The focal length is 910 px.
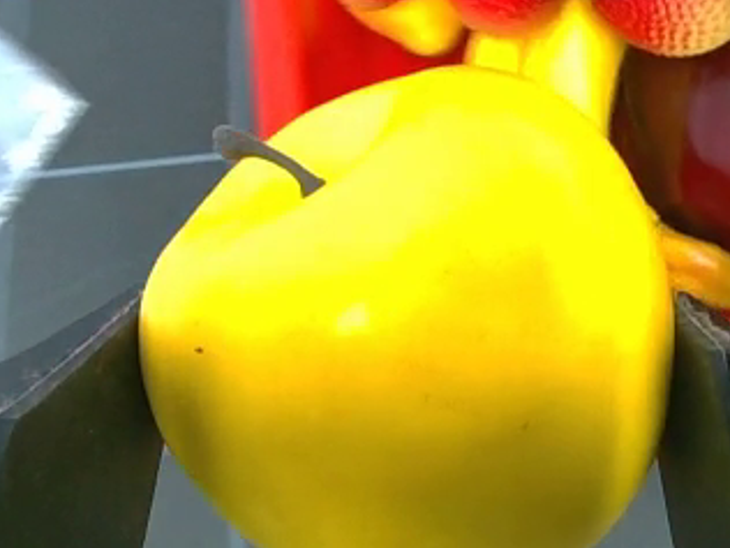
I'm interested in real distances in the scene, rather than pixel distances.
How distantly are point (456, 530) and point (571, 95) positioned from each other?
165mm

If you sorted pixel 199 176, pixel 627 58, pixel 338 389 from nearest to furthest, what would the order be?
pixel 338 389
pixel 627 58
pixel 199 176

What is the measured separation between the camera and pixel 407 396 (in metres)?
0.107

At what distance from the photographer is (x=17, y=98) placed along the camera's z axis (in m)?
0.378

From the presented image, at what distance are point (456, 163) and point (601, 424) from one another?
0.123 feet

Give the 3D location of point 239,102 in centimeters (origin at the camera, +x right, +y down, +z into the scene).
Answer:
(-4.8, -6.7, 35.2)

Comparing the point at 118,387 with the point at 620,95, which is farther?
the point at 620,95

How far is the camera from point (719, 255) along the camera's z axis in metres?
0.243

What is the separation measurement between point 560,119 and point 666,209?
14.5 cm

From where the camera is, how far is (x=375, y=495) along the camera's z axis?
0.369 ft

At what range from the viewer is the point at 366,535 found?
11.6 centimetres

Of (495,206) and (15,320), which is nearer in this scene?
(495,206)

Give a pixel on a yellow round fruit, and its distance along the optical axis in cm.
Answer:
(407, 331), 10.6 cm

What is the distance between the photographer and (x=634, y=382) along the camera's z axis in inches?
4.53

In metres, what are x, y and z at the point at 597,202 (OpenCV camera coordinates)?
(0.030, -0.009, 0.115)

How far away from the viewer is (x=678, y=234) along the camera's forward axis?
24.8cm

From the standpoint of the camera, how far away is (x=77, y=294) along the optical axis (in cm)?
36.0
